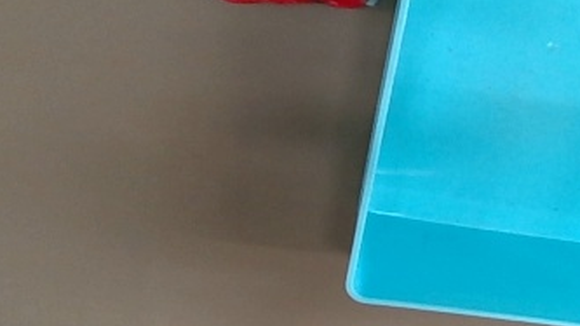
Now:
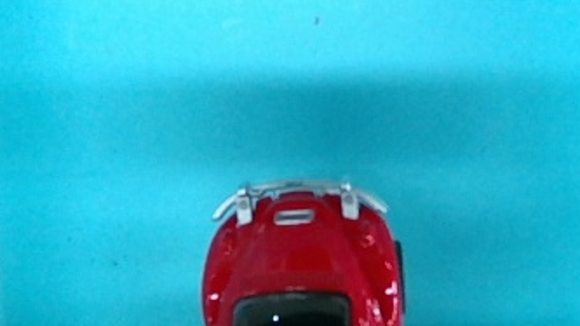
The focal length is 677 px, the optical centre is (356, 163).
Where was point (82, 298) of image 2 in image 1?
[433, 60]
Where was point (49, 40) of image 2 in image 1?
out of view
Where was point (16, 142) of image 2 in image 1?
out of view
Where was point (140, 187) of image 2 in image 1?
[476, 8]
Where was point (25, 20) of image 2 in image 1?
out of view
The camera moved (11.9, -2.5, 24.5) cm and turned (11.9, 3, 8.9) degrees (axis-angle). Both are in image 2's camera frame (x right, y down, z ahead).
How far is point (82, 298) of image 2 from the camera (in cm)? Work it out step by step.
Match in image 1: (433, 60)
Lens distortion: small
Without the rotation = (433, 60) rotated by (-11.9, -3, -8.9) degrees = (391, 193)
Shift in x = 391 - 82 = 309 px
Pixels from centre = 391 - 356 = 35 px
Depth = (focal length * move right - pixels from centre * move ahead) / shift = (677 * 11.9 - 35 * 24.5) / 309 = (8056.3 - 857.5) / 309 = 7198.8 / 309 = 23.3 cm
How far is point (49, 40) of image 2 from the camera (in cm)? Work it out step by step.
Match in image 1: out of view, so can't triangulate
Depth ≈ 21.1 cm
